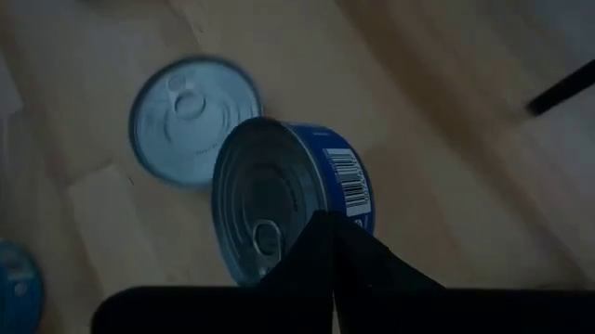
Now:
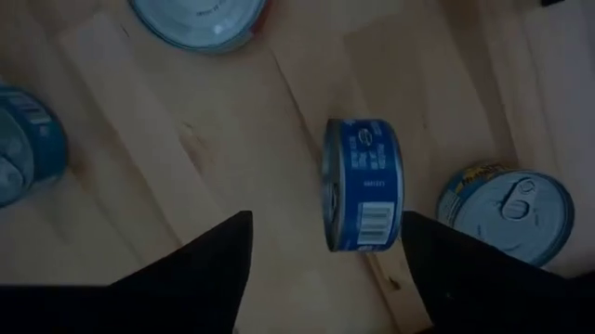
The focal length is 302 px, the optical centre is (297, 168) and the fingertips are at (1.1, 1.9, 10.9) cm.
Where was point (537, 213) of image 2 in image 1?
out of view
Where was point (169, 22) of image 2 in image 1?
[169, 163]
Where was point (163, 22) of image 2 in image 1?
[163, 164]
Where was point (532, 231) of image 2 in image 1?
out of view
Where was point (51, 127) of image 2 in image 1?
[30, 285]
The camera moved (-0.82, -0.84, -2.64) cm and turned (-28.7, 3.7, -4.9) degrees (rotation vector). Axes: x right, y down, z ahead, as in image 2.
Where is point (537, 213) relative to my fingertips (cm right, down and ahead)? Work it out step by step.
Match in image 1: out of view, so can't triangulate
Estimated depth ≈ 21.6 cm
Right of the camera ≈ 17.4 cm
Down from the camera ≈ 3.3 cm
Offset = (right, down, depth) - fingertips = (17.4, 3.3, 21.6) - (1.1, 1.9, 10.9) = (16.3, 1.4, 10.7) cm
Between the fingers? no
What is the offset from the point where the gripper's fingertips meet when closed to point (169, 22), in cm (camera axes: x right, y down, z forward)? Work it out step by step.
Match in image 1: (169, 163)
Lens distortion: small
Corrected for the turn = (169, 163) rotated by (28.7, -3.7, 4.9) degrees = (130, -22)
Shift in y = -22 - 22 = -44 px
Pixels from centre = -22 - 168 = -190 px
Depth = (focal length · move down - pixels from centre · move ahead) / shift = (302 · (-0.84) - (-190) · (-2.64)) / (-44) = (-253.68 - 501.6) / (-44) = -755.28 / (-44) = 17.2 cm
Right of the camera = (x - centre x) · depth / focal length = (169 - 297) · 17.2 / 302 = -7.3 cm
Down from the camera = (y - centre y) · depth / focal length = (22 - 168) · 17.2 / 302 = -8.3 cm
Offset = (right, down, depth) - fingertips = (-7.3, -8.3, 17.2) - (1.1, 1.9, 10.9) = (-8.4, -10.2, 6.3) cm
Between the fingers? no
